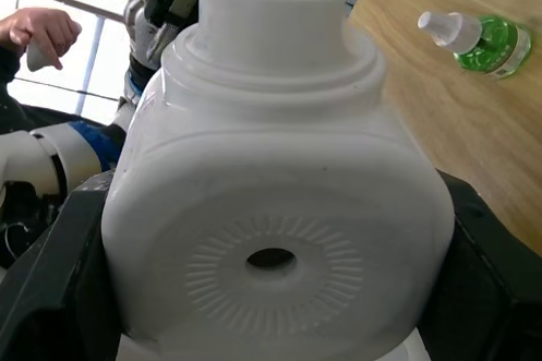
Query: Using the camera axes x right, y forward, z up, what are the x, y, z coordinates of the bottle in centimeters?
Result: (20.6, 32.1, 6.5)
